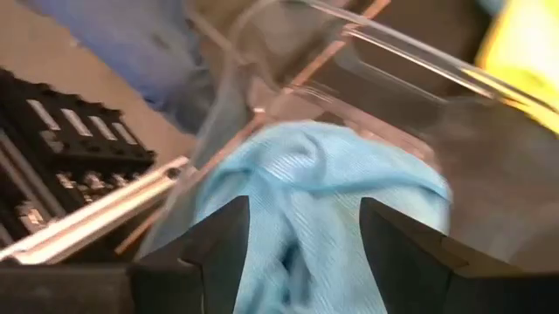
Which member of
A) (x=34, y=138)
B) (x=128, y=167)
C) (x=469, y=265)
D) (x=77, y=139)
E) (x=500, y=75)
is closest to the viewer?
(x=469, y=265)

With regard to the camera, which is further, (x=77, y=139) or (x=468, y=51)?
(x=77, y=139)

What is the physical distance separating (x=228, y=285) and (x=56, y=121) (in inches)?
13.47

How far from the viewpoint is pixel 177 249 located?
6.3cm

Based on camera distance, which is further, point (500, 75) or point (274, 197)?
point (500, 75)

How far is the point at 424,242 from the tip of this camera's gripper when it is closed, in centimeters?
4.7

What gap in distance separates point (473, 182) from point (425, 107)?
69mm

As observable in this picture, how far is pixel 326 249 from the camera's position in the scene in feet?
0.515

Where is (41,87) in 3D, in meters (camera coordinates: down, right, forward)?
(-0.086, -0.286, 0.334)

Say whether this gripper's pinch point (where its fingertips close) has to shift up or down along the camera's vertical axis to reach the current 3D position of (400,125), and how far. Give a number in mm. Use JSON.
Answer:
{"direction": "up", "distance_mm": 46}

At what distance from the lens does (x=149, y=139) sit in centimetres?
48.3

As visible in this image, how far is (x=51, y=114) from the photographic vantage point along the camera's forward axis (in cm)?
31.2

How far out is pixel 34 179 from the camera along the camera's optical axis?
25.4cm

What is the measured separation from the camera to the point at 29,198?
0.253m

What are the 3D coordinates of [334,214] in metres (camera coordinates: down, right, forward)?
(0.032, 0.031, 0.163)

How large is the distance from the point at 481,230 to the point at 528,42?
14.0 centimetres

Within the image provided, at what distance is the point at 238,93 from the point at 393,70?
0.432ft

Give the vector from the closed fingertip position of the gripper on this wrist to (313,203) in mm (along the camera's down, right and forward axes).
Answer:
(7, 8, 54)

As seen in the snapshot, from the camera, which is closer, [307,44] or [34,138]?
[307,44]

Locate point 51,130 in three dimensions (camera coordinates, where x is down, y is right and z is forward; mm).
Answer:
(-31, -242, 294)

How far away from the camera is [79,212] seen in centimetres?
20.1

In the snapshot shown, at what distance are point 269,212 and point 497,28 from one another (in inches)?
8.09

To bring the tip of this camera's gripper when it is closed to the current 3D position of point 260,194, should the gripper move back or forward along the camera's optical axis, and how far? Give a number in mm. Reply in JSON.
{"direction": "forward", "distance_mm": 56}

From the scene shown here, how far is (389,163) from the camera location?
16.4 centimetres

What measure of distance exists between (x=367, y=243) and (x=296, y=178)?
0.068m

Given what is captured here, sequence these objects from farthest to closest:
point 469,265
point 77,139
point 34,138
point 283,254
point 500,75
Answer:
point 77,139 → point 34,138 → point 500,75 → point 283,254 → point 469,265

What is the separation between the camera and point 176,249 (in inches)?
2.49
